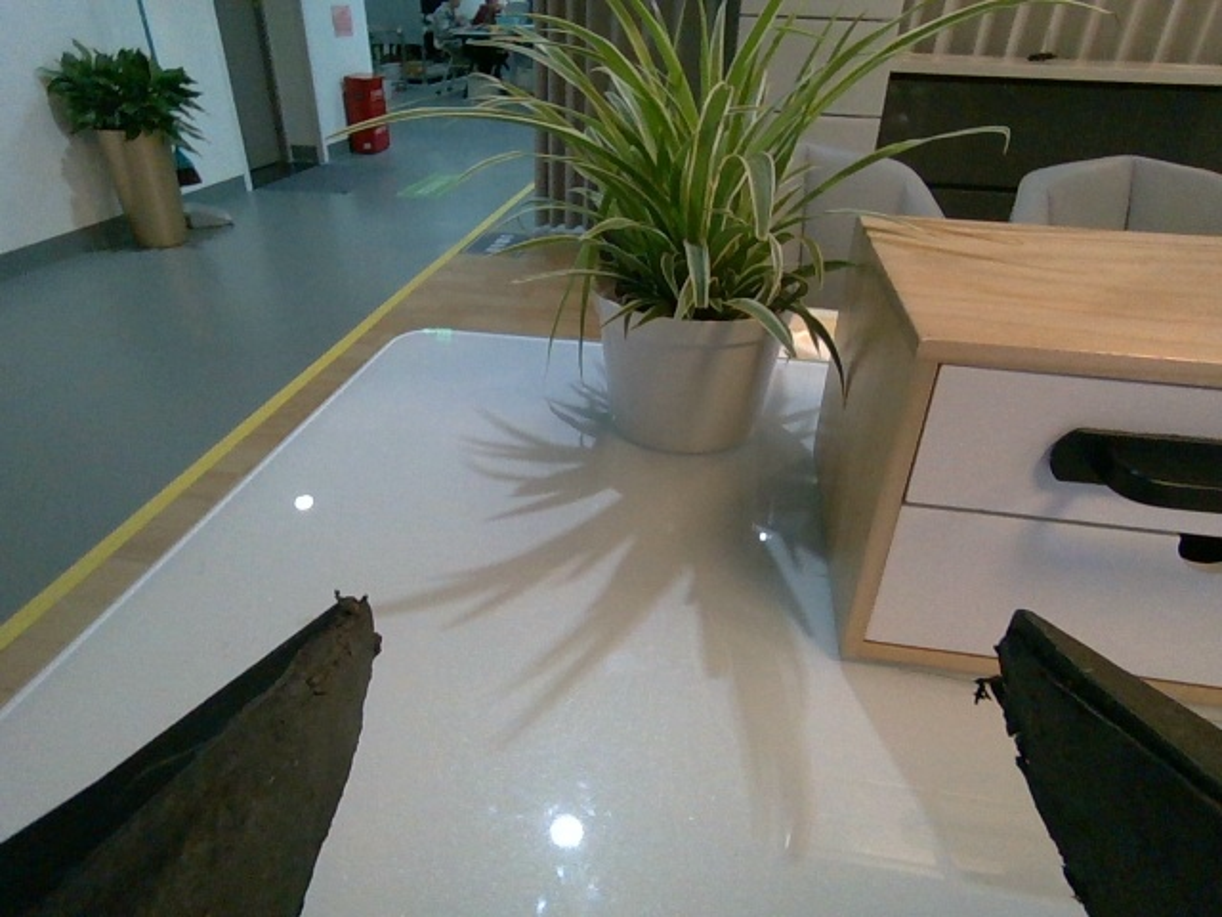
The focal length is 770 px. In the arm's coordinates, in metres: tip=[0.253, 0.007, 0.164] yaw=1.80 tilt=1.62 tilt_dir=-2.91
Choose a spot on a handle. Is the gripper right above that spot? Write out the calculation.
Handle: pixel (1173, 472)
Going straight down, the gripper lands: below the picture
Gap right in the picture ≈ 0.250 m
Gap up in the picture ≈ 0.224 m
Picture right, in the arm's axes = (cos(yaw), sin(yaw)) = (cos(1.80), sin(1.80)) = (-0.227, 0.974)
Picture up, in the arm's axes = (-sin(yaw), cos(yaw)) = (-0.974, -0.227)
Move = gap right * picture right + gap up * picture up = 0.250 * (-0.227, 0.974) + 0.224 * (-0.974, -0.227) = (-0.275, 0.193) m
Goal = tip + move = (0.253, 0.007) + (-0.275, 0.193) = (-0.022, 0.200) m
Distance to move = sqrt((-0.275)^2 + 0.193^2) = 0.336 m
Lined up (within 0.02 m)? 0.336 >= 0.02, so no
